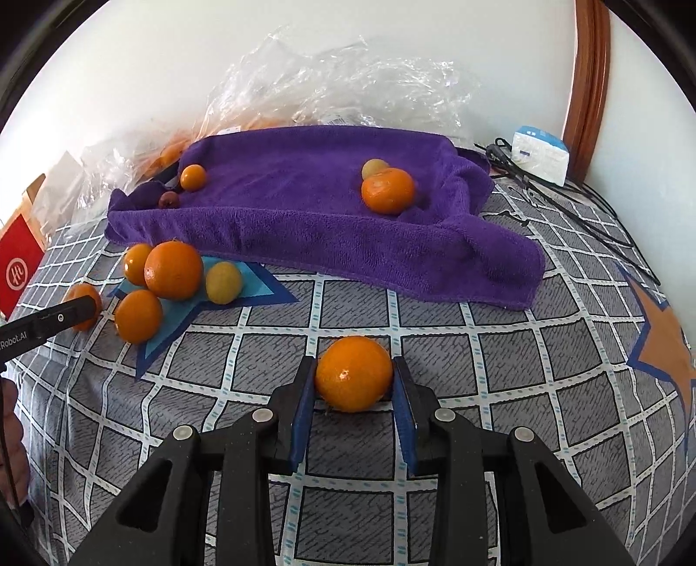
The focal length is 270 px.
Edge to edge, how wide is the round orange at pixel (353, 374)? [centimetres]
3.1 centimeters
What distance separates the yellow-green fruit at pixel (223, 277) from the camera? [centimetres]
14.3 centimeters
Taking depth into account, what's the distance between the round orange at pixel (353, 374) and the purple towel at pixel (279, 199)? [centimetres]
18.0 centimeters
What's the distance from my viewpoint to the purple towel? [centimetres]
22.0 centimeters
